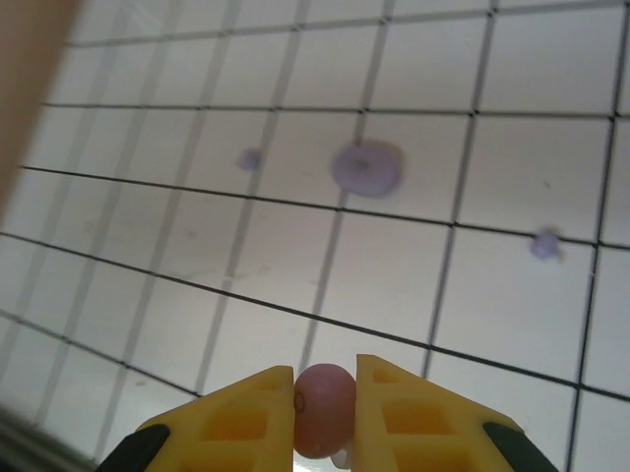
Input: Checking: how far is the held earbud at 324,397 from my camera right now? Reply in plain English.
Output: From the lens, the held earbud at 324,397 is about 0.090 m away.
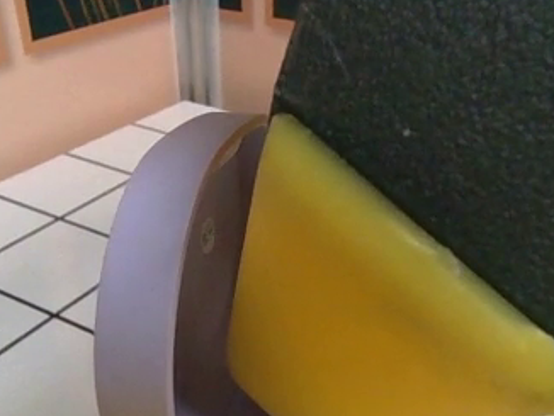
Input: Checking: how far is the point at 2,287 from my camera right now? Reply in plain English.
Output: From the lens, the point at 2,287 is about 0.518 m away.
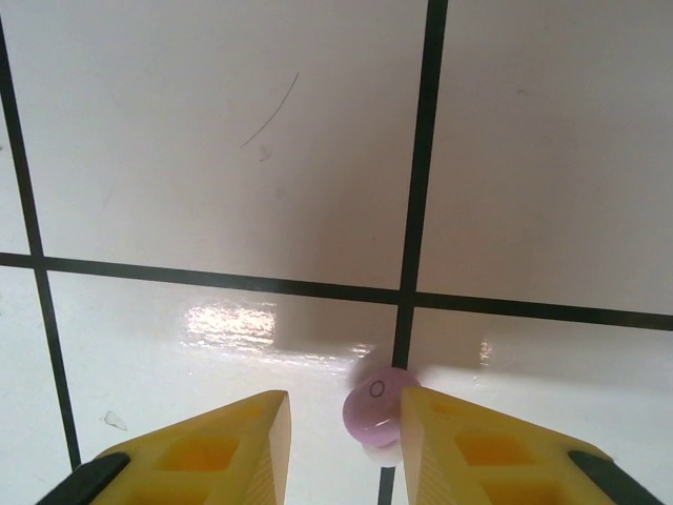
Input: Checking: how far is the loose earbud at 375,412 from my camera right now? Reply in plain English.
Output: From the lens, the loose earbud at 375,412 is about 0.097 m away.
